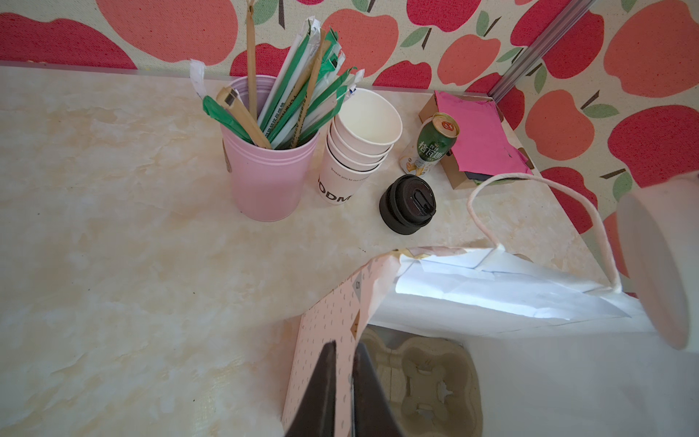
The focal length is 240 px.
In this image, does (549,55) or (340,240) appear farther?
(549,55)

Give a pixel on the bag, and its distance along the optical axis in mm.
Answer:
(492, 288), 161 mm

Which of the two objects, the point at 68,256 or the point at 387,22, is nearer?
the point at 68,256

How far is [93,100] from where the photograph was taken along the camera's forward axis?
368 millimetres

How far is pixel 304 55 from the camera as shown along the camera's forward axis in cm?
24.3

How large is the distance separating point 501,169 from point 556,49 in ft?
1.443

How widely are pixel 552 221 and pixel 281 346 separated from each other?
67.5 centimetres

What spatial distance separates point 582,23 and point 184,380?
1044 mm

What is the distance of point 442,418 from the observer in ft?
1.001

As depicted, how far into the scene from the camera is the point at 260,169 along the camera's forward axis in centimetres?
26.7

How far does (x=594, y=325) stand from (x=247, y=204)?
1.239 feet

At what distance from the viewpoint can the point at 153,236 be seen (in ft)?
1.048

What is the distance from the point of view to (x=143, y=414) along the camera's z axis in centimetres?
25.0

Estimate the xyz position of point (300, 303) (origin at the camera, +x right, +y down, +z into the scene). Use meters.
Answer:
(-0.061, 0.117, 0.342)

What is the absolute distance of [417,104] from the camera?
0.625m

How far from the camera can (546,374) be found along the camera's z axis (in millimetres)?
243

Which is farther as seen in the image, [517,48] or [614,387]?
[517,48]

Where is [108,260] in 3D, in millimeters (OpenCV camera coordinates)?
(-283, 53, 294)
